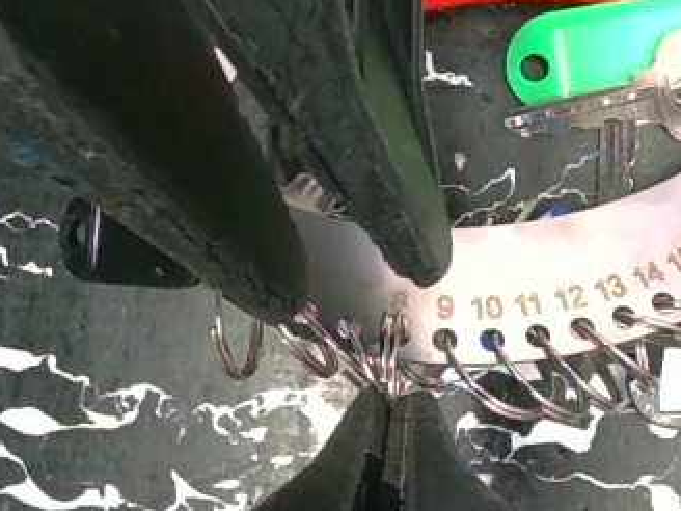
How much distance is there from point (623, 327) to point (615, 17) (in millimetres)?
66

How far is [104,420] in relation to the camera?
0.724ft

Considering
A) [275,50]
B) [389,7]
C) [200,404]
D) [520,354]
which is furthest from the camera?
[200,404]

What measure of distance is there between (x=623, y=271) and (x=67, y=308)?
0.134m

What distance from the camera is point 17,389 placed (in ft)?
0.741

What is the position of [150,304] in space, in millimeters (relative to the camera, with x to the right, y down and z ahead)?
(-44, 12, 218)

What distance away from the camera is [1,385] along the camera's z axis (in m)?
0.227

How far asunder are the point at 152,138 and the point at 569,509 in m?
0.135

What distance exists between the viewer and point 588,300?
153 millimetres

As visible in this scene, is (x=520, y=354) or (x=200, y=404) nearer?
(x=520, y=354)

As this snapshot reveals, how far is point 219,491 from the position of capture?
0.703 feet

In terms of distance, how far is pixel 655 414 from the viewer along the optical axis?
0.190 m

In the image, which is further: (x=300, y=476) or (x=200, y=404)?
(x=200, y=404)

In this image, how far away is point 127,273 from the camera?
0.708ft

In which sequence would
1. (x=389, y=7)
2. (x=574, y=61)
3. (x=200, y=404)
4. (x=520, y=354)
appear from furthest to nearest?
(x=200, y=404), (x=574, y=61), (x=520, y=354), (x=389, y=7)

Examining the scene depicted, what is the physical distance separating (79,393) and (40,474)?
0.023 m

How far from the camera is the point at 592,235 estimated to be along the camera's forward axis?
155 millimetres

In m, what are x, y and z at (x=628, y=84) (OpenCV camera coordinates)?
(0.059, -0.035, 0.182)

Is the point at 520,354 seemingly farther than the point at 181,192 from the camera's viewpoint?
Yes

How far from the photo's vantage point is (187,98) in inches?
4.44

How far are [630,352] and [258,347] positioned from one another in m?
0.089

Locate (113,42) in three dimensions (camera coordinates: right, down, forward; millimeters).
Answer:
(-24, -22, 100)

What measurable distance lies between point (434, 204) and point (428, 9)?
8.9 cm
